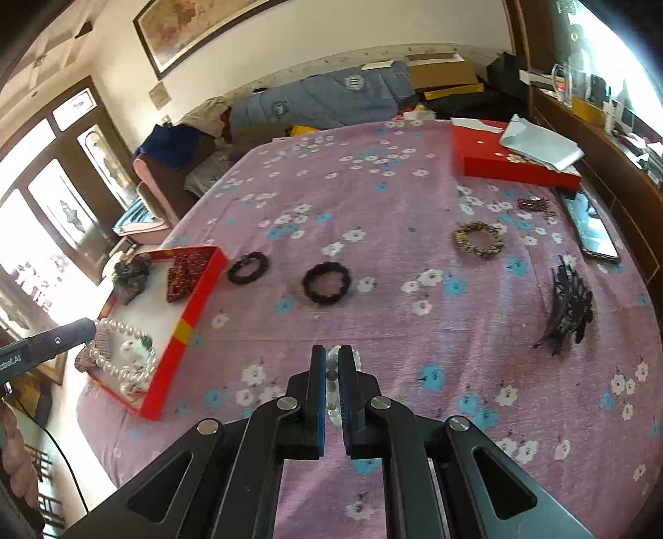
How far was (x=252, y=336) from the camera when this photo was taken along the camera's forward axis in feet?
0.894

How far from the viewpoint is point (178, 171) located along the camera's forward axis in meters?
1.524

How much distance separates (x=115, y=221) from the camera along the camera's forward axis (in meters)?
2.538

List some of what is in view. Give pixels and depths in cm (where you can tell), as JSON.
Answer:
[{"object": "bed", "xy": [373, 198], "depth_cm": 36.7}, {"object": "red tray", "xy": [199, 298], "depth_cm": 31.6}, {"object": "pearl bracelet", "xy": [124, 356]}]

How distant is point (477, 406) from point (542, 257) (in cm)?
19.7

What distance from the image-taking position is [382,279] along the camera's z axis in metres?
0.272

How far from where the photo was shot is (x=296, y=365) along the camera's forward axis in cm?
23.7

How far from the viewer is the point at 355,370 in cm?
9.8

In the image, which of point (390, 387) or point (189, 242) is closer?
point (390, 387)

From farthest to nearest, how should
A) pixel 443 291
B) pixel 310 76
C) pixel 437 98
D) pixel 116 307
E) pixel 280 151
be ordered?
pixel 310 76 → pixel 437 98 → pixel 280 151 → pixel 116 307 → pixel 443 291

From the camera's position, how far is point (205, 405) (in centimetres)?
23.1

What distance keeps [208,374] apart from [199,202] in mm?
470

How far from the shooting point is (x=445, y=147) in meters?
0.423

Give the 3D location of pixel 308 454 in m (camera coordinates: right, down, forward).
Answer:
(-0.006, 0.051, 0.065)

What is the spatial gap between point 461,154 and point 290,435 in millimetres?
459

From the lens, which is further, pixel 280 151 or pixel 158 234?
pixel 158 234

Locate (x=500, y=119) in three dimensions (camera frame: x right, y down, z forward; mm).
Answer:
(811, -783, 794)

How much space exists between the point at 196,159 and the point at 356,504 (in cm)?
214.9
